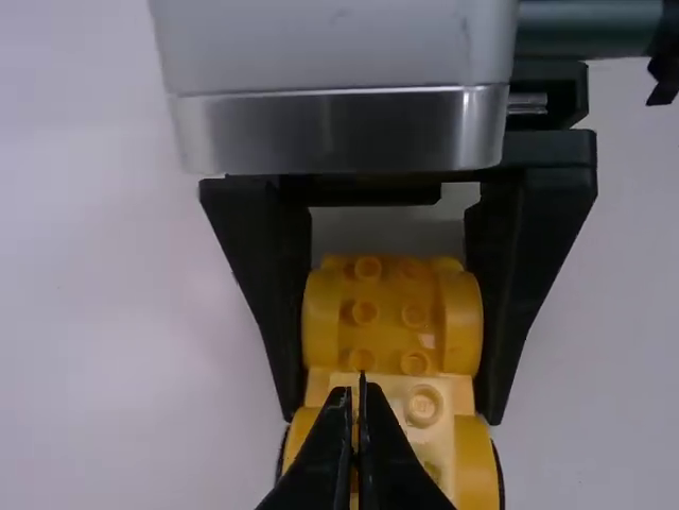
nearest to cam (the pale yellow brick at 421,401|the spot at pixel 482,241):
the pale yellow brick at 421,401
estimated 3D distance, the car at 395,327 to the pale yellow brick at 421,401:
24 mm
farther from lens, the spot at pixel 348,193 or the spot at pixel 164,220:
the spot at pixel 164,220
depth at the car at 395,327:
130 mm
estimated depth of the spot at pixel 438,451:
108 mm
